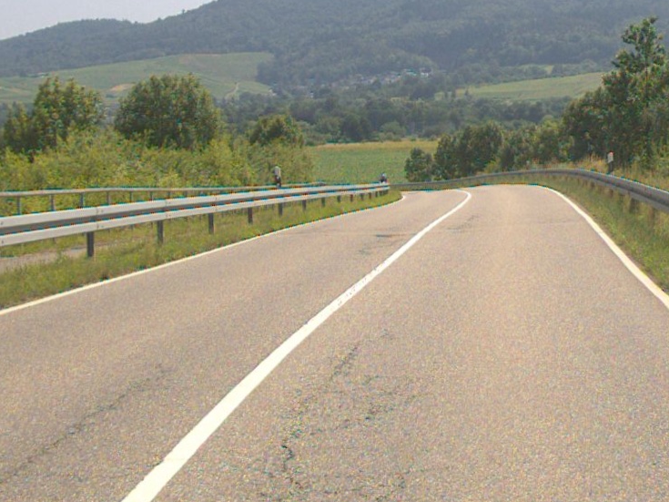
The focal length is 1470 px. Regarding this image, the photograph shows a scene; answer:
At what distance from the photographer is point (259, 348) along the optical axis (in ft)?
35.0

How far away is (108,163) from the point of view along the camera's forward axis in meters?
41.4

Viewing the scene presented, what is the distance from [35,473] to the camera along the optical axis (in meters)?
6.80

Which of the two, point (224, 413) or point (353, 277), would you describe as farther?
point (353, 277)

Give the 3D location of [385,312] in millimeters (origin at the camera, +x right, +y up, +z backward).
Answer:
(443, -506, -12703)

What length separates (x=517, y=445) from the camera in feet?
23.3

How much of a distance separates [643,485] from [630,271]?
34.3 ft

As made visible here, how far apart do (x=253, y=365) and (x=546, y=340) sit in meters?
2.22

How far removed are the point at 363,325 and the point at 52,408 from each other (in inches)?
156

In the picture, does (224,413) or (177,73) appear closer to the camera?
(224,413)

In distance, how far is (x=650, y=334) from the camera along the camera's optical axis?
1084cm

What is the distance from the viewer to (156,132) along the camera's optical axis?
59618 mm

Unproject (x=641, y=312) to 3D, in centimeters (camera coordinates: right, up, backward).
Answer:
(258, -51, -1228)

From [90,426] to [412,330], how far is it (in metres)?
4.13

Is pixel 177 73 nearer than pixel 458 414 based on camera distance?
No

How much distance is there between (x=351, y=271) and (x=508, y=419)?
32.6 feet

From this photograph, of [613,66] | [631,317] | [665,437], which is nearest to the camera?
[665,437]

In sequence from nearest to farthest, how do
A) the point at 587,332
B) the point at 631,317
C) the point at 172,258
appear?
the point at 587,332, the point at 631,317, the point at 172,258

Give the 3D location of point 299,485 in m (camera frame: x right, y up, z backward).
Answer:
(-0.15, -0.95, -6.43)

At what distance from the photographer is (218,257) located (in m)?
21.3

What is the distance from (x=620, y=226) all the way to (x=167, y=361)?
46.9ft

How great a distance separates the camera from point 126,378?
30.7ft

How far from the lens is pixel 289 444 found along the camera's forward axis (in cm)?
732
